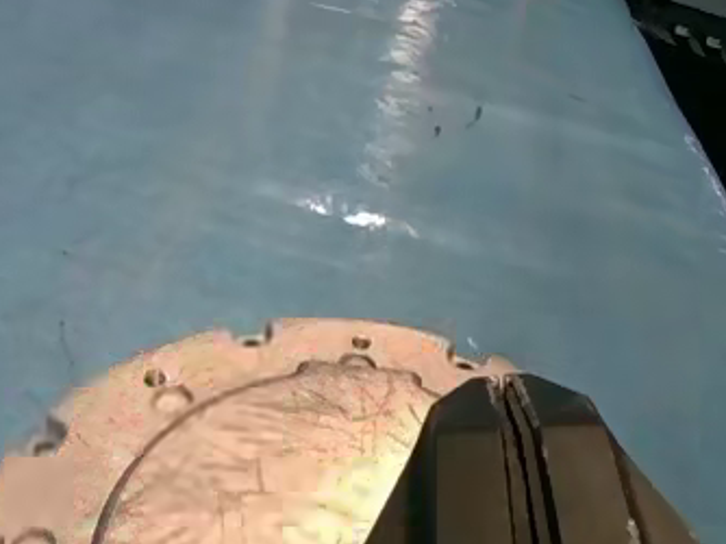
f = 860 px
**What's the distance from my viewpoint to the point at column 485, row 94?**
365 mm

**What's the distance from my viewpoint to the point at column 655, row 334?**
242 mm

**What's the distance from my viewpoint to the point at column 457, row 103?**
349 mm

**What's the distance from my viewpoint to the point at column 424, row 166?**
296 mm

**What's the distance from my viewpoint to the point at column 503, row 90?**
373 mm

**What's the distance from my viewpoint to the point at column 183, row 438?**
110 mm

